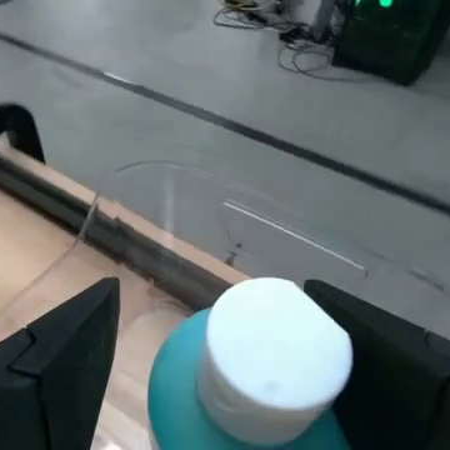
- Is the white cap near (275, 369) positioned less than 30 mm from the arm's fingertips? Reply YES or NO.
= NO
